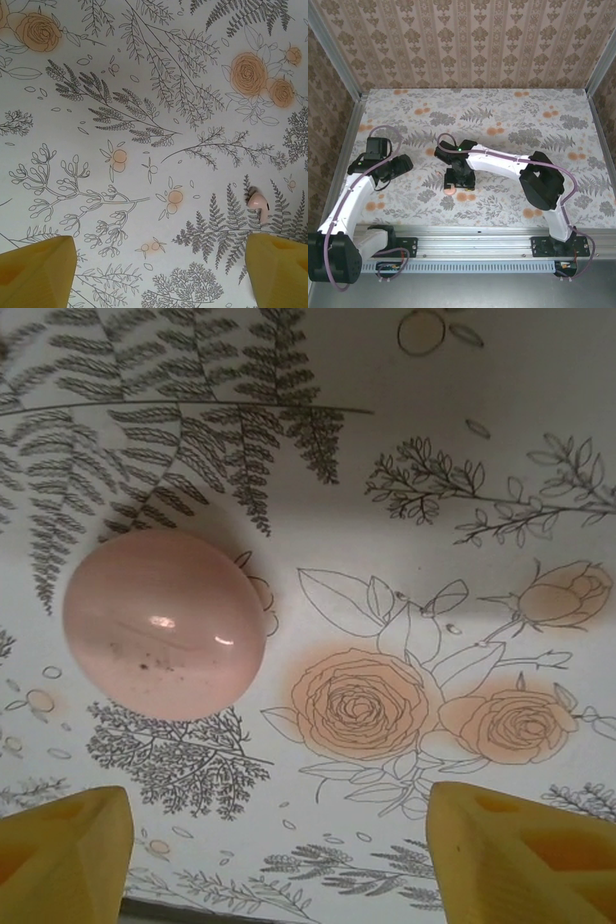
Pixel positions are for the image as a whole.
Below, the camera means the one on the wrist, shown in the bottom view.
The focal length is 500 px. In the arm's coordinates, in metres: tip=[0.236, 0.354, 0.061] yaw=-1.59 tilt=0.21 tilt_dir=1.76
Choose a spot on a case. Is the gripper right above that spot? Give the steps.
Case: at (165, 624)
Spot straight below the gripper: (311, 669)
Gap right in the picture ≈ -0.030 m
Gap up in the picture ≈ 0.022 m
Picture right, in the arm's axes = (cos(yaw), sin(yaw)) = (cos(-1.59), sin(-1.59)) = (-0.019, -1.000)
Picture up, in the arm's axes = (-sin(yaw), cos(yaw)) = (1.000, -0.019)
Move = gap right * picture right + gap up * picture up = -0.030 * (-0.019, -1.000) + 0.022 * (1.000, -0.019) = (0.023, 0.030) m
Goal = tip + move = (0.236, 0.354) + (0.023, 0.030) = (0.259, 0.384) m
Length of the move = sqrt(0.023^2 + 0.030^2) = 0.038 m
Lined up (within 0.02 m)? 0.038 >= 0.02, so no
